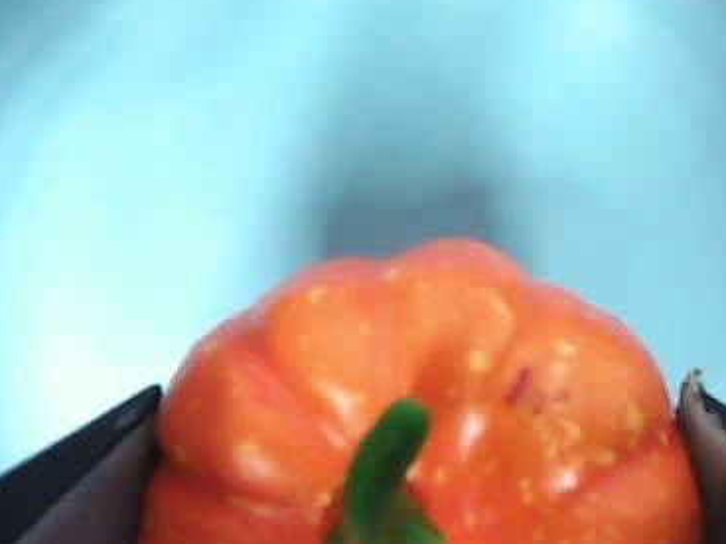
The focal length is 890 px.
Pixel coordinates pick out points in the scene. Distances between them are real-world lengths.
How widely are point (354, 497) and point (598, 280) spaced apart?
0.329 feet

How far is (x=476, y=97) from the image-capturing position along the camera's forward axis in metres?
0.180

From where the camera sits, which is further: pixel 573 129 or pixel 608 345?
pixel 573 129

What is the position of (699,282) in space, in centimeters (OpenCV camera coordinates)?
(6.9, 0.2, 17.9)

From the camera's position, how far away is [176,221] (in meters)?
0.185

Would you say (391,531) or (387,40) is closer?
(391,531)

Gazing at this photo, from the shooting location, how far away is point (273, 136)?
0.183m

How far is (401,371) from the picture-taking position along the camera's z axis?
10.7cm

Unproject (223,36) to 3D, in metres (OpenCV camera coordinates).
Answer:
(-0.028, -0.048, 0.180)

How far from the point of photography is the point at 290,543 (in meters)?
0.103

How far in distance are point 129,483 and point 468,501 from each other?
0.139 feet

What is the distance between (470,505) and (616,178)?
97 mm

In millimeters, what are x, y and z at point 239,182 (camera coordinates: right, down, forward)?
(-25, -19, 184)

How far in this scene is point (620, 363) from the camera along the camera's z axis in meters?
0.109

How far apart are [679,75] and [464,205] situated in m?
0.050

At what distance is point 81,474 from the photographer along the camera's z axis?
0.337ft

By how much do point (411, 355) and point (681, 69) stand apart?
0.326 ft

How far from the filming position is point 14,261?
18.4cm

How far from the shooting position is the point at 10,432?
0.612 feet

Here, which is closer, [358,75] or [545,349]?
[545,349]

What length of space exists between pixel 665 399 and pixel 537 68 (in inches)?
3.40
